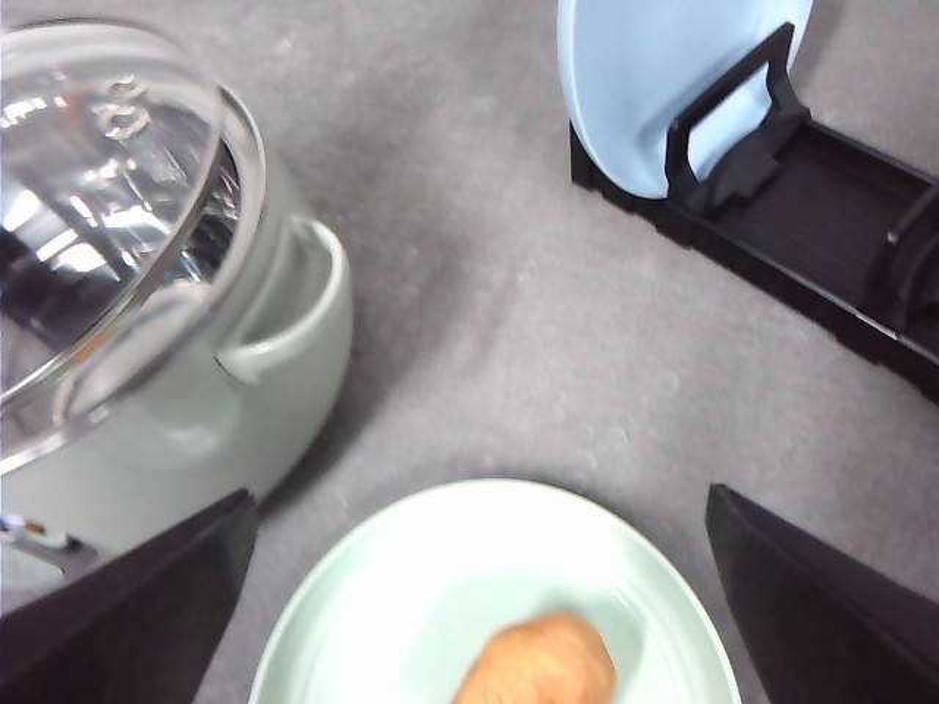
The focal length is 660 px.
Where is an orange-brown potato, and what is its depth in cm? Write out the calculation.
Location: (549, 659)
Opposite edges: (479, 658), (609, 658)
Apparent size = 609 - 479 = 130 px
Real size: about 5.0 cm
Depth = focal length * real size / apparent size = 660 * 5.0 / 130 = 25.4 cm
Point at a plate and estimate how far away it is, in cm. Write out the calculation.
Location: (392, 616)
Opposite edges: (297, 591), (691, 591)
Apparent size = 691 - 297 = 394 px
Real size: about 17.2 cm
Depth = focal length * real size / apparent size = 660 * 17.2 / 394 = 28.8 cm
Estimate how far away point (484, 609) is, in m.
0.309
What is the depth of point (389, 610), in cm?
31.2
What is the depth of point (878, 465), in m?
0.320
